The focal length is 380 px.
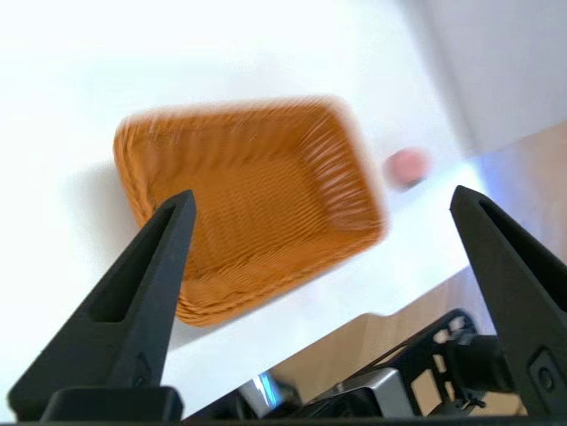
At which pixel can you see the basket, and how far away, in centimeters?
(247,202), 48.8 centimeters

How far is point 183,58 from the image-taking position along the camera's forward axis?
510 millimetres

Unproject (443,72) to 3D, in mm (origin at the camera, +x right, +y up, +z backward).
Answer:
(358, 313, -834)

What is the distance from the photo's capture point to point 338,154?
519mm

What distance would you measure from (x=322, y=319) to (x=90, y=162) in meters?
0.340

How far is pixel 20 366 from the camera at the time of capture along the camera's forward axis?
33.4cm

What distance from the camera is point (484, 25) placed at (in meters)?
0.748

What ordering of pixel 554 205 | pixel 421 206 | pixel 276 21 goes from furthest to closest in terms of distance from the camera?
pixel 554 205 → pixel 421 206 → pixel 276 21

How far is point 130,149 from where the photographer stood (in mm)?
345

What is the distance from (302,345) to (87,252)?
0.274 m

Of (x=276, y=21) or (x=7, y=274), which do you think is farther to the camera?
(x=276, y=21)

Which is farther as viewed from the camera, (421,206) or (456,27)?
(456,27)

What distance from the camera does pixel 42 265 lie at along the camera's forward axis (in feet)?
1.191

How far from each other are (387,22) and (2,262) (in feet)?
2.662

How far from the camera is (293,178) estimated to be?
53.7cm

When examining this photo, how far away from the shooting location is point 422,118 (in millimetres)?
788

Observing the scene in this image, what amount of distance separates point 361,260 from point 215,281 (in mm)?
252

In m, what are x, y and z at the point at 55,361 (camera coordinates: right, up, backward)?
(-0.040, -0.026, -0.068)
